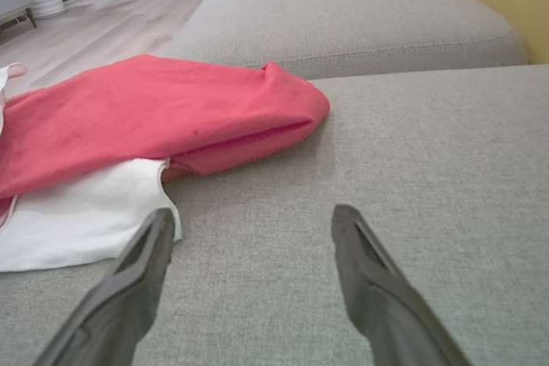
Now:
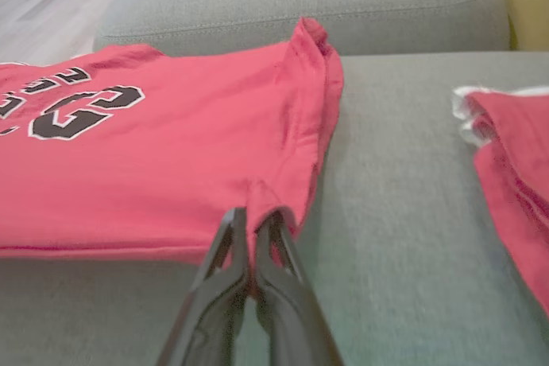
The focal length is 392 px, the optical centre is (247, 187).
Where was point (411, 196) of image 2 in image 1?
out of view
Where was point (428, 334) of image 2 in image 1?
out of view
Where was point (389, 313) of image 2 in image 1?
out of view
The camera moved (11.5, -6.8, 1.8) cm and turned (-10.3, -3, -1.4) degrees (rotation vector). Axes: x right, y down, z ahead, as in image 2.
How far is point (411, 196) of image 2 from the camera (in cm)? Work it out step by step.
Same point in image 1: out of view, so can't triangulate
Estimated depth ≈ 19.4 cm
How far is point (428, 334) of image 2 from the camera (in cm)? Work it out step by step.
Same point in image 1: out of view, so can't triangulate
Estimated depth ≈ 14.8 cm
